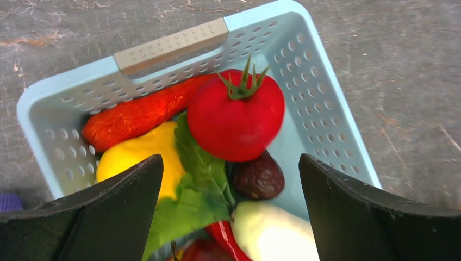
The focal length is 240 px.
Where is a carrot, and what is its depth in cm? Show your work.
Pixel: (125, 122)
Opposite edges: (143, 97), (156, 126)
Apparent size = √((156 − 143)² + (126 − 97)²) = 32 px
Actual size ≈ 2.8 cm
Distance from the camera = focal length × actual size ÷ apparent size = 240 × 2.8 ÷ 32 = 21.0 cm
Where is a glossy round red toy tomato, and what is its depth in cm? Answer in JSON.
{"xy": [236, 109], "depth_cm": 17.4}
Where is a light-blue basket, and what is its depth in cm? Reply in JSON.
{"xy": [271, 31], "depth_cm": 20.0}
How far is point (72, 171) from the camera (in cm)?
16.1
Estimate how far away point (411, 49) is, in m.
0.30
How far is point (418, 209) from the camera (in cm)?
6.7
